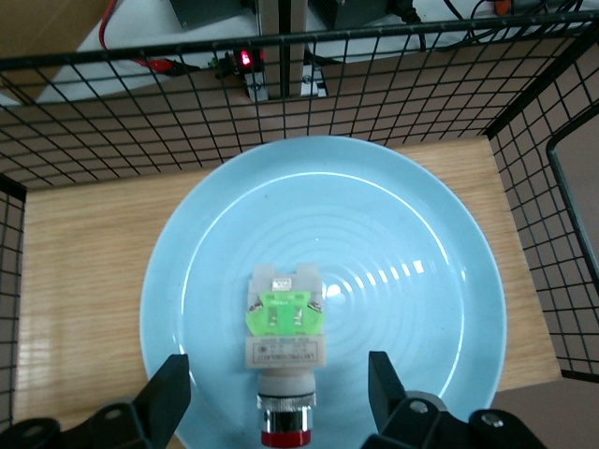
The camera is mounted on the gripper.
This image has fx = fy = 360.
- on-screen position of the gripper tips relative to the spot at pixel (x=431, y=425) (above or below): above
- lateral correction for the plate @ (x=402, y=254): right
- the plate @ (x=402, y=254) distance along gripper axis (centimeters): 5
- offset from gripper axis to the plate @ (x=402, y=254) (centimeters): right 7, up 4
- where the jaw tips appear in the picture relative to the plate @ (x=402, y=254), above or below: below
